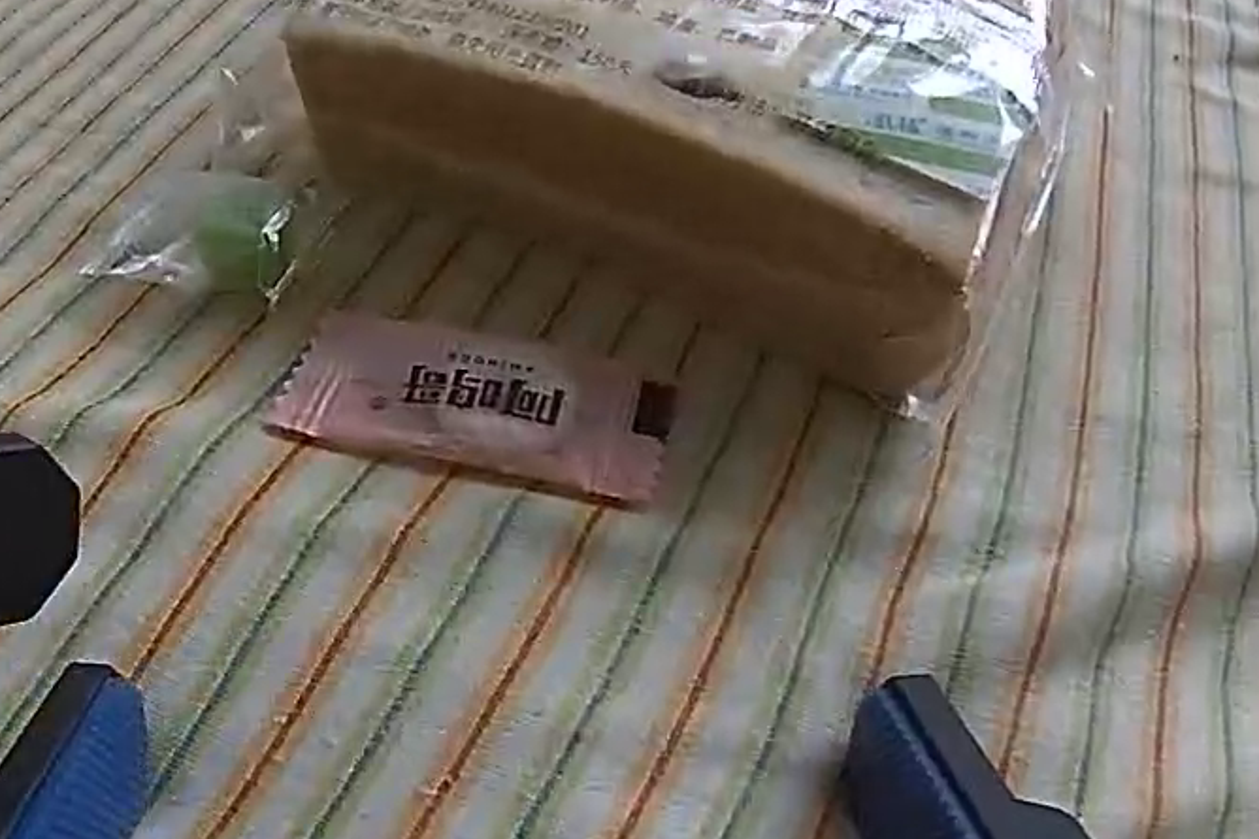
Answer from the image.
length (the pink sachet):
5 cm
